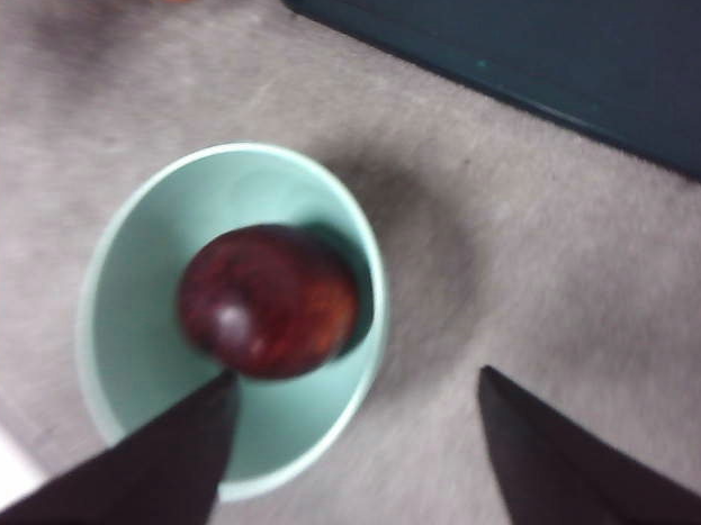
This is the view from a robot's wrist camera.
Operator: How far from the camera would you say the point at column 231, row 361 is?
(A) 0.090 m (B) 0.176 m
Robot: B
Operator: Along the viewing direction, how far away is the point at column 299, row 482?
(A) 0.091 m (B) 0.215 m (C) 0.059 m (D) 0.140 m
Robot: B
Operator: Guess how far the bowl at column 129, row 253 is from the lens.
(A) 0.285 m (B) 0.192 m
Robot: B
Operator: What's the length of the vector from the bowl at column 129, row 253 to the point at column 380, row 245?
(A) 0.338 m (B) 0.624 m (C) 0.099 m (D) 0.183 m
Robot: C
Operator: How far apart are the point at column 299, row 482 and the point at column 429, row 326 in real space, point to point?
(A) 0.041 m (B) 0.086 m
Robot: B
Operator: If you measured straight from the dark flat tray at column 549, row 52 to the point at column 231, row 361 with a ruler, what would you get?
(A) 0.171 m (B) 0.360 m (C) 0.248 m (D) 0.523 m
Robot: A
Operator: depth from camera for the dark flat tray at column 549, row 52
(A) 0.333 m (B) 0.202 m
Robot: B
